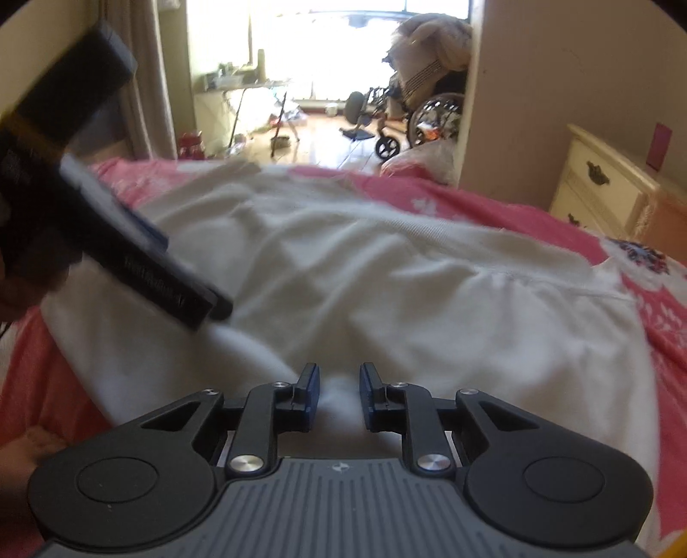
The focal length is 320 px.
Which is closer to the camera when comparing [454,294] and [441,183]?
[454,294]

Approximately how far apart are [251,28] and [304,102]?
108.2 centimetres

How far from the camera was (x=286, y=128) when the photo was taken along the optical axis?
7.288 feet

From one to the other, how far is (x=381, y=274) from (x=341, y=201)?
0.391ft

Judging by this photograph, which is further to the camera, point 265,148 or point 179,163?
point 265,148

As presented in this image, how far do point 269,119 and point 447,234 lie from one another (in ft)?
9.14

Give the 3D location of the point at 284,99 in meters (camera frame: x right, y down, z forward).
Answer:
(-0.357, -1.223, 1.727)

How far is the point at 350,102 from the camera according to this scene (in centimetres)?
171.7

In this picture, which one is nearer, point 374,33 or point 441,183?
point 441,183

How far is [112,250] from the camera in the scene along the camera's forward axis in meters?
0.11

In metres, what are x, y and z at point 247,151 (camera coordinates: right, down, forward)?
(-0.637, -0.968, 1.966)

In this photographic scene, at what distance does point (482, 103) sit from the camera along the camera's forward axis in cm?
99.0

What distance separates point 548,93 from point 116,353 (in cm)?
139.9

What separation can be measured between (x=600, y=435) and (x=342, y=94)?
3193 millimetres

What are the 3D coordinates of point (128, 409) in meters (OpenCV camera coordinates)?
(-0.123, 0.067, 0.148)

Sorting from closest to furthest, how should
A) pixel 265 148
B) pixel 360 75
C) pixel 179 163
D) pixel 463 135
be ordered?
pixel 179 163 → pixel 463 135 → pixel 265 148 → pixel 360 75

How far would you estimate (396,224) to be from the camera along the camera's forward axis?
0.26m

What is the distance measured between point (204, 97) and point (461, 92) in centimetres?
151.1

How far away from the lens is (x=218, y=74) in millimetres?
1539

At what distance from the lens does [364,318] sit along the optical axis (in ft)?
0.61

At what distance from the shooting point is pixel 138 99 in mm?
1132

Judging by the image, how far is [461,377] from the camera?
15.8 cm

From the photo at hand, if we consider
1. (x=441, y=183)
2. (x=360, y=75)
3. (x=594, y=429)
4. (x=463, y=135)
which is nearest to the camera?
(x=594, y=429)
